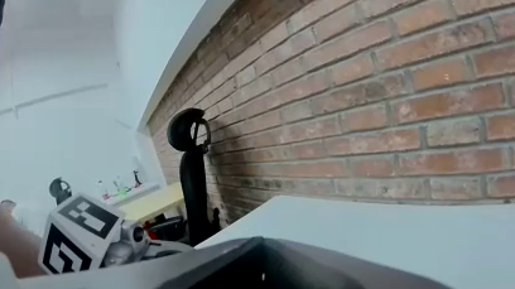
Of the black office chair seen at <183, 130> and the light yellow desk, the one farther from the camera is the light yellow desk.
